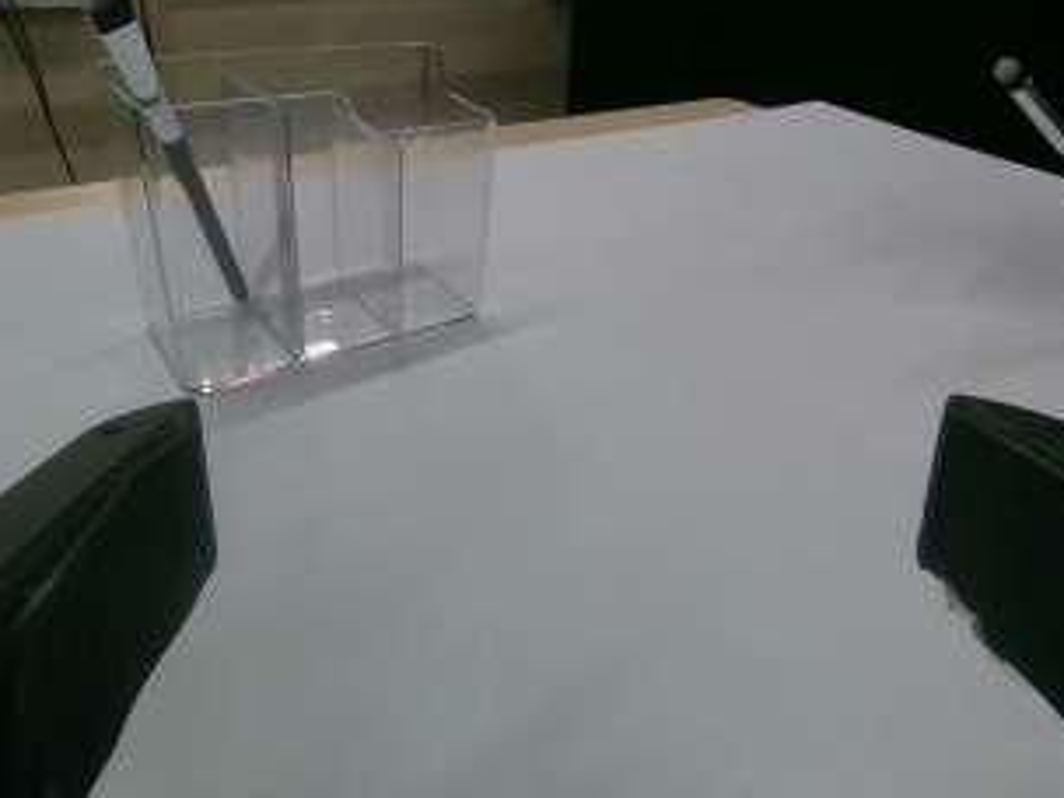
the holder width (real):
130 millimeters
camera range to the holder:
250 millimeters
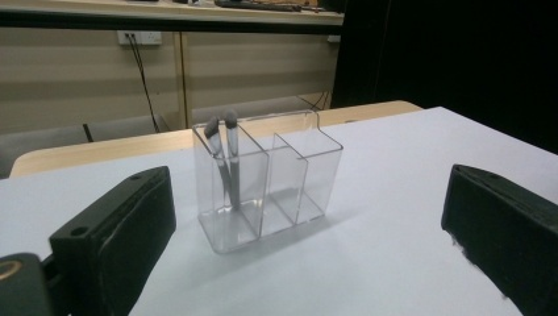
camera range to the holder:
245 millimeters
